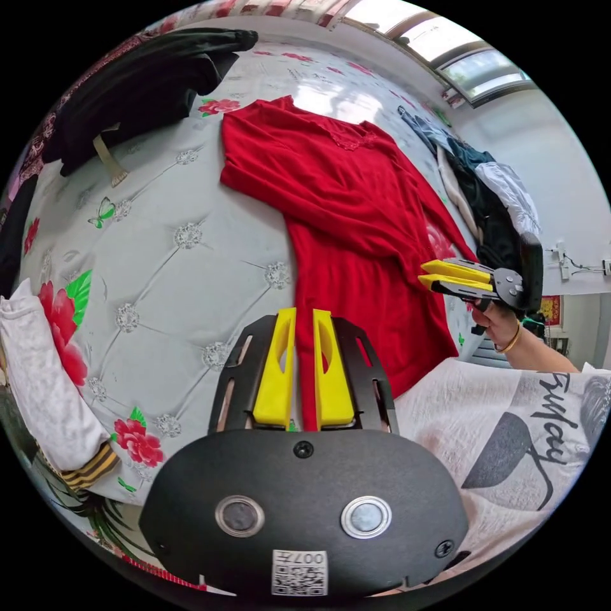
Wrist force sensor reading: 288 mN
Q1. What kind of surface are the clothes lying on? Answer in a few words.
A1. A pale, flower-patterned covering

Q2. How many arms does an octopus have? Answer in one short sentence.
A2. An octopus has eight arms.

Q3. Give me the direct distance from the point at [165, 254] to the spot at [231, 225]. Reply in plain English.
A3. Somewhere around 0.094 m.

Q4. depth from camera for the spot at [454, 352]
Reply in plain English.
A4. Roughly 0.318 m from the viewpoint.

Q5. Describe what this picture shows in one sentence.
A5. A fisheye view shows a gripper with yellow jaws over a red long-sleeved garment spread on a floral surface, with other clothes around it and a person holding a second gripper at the right.

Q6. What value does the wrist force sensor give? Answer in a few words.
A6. 288 mN

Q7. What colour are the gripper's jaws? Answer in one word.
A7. Yellow

